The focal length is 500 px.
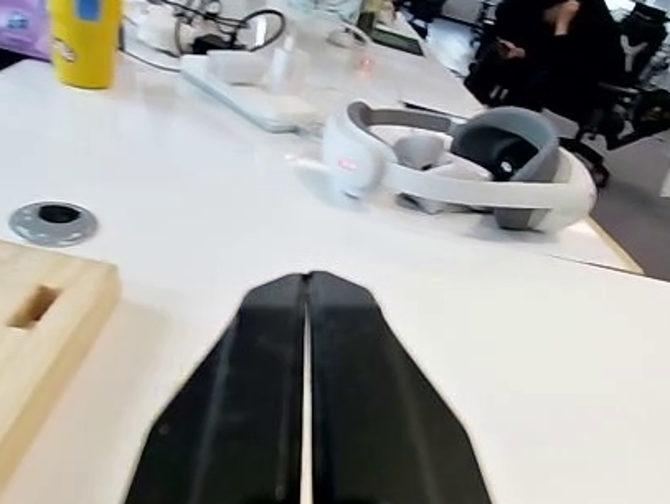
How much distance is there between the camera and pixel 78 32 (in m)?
0.554

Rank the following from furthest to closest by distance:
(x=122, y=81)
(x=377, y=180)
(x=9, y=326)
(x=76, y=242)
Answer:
(x=122, y=81), (x=377, y=180), (x=76, y=242), (x=9, y=326)

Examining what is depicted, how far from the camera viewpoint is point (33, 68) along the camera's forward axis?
1.960 ft

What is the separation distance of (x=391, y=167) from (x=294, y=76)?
0.279m

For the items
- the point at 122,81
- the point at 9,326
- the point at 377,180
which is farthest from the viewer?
the point at 122,81

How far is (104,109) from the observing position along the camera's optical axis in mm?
551

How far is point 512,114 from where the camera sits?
0.604 meters

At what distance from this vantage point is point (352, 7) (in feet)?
5.244

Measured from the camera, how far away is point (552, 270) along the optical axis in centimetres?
50.7

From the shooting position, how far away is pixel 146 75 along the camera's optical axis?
693 mm

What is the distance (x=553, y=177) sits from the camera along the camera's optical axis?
1.726 ft

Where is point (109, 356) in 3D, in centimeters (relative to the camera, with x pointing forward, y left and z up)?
(26.7, 12.5, -5.8)

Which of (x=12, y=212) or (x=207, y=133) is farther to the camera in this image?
(x=207, y=133)

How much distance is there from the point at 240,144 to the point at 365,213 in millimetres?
177

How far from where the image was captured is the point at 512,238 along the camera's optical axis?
55.2 cm

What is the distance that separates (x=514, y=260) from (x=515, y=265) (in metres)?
0.012

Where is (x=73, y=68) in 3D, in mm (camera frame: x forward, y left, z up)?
(576, 308, 216)

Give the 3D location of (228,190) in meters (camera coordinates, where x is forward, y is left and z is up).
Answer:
(0.472, 0.102, 0.058)

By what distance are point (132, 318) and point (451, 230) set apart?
34.3 centimetres

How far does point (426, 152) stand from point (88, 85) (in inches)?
16.24

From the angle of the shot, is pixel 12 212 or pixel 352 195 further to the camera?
pixel 352 195

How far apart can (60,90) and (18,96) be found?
54mm
